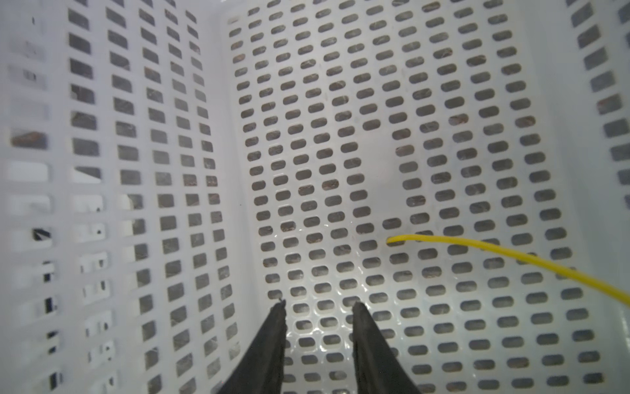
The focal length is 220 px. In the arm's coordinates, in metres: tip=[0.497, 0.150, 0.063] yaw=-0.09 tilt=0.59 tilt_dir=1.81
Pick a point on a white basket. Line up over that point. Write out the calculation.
White basket: at (440, 117)
Spot straight below the gripper: (329, 285)
Error right in the image ~ 0.065 m
Error up in the image ~ 0.092 m
Image right, in the arm's axes = (cos(yaw), sin(yaw)) = (cos(-0.09), sin(-0.09)) = (0.996, -0.090)
Image up, in the arm's axes = (-sin(yaw), cos(yaw)) = (0.090, 0.996)
Move = error right * image right + error up * image up = 0.065 * (0.996, -0.090) + 0.092 * (0.090, 0.996) = (0.073, 0.086) m
Target = tip + move = (0.497, 0.150) + (0.073, 0.086) = (0.570, 0.236) m
Distance to move = sqrt(0.073**2 + 0.086**2) = 0.113 m
Lined up already (within 0.02 m)? 0.113 >= 0.02, so no
